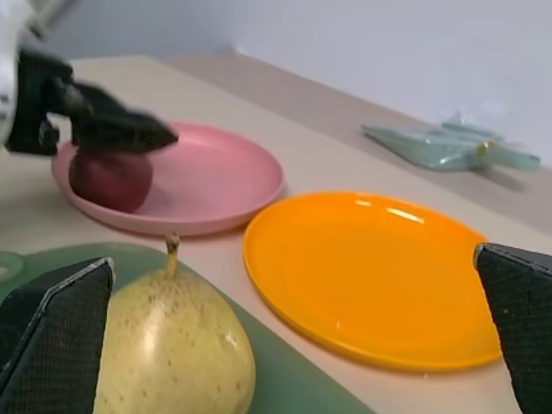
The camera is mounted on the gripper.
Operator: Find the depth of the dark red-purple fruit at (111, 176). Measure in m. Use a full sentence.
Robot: The z-distance from the camera to the dark red-purple fruit at (111, 176) is 0.371 metres.
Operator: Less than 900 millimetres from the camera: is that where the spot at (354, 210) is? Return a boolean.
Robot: true
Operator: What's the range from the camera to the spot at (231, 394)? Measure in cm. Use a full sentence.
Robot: Looking through the camera, the spot at (231, 394) is about 19.7 centimetres away.
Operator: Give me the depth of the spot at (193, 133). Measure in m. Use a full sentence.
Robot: The estimated depth of the spot at (193, 133) from the camera is 0.528 metres.
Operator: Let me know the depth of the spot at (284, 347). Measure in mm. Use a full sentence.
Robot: The camera sees the spot at (284, 347) at a depth of 296 millimetres.
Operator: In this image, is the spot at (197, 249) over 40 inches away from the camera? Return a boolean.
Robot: false
